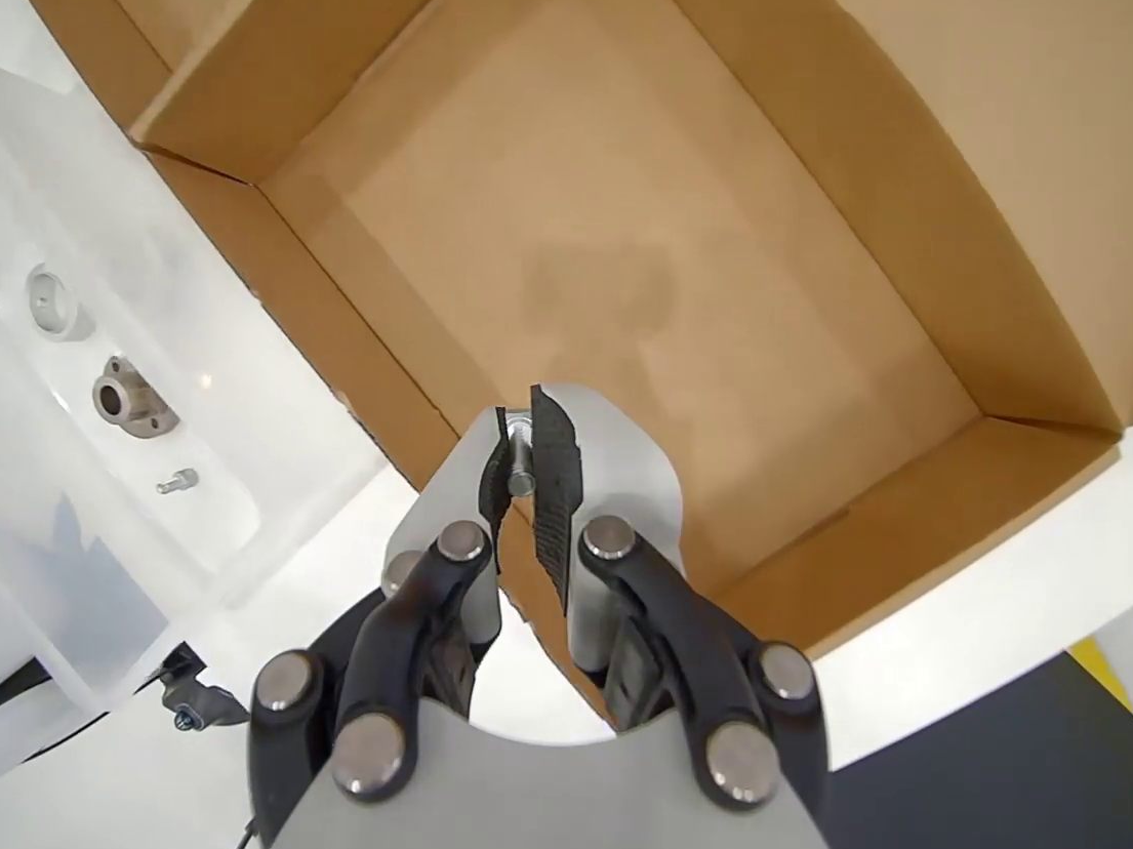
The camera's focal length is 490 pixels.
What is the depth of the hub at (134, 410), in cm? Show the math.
Physical span ≈ 4.6 cm
Edge pixels: (102, 374), (157, 436)
Span in pixels = √((157 - 102)² + (436 - 374)²) = 83 px
Depth = focal length × physical span / span in pixels = 490 × 4.6 / 83 = 27.2 cm
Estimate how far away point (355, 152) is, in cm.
24.5
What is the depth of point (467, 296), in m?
0.250
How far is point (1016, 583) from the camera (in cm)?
23.0
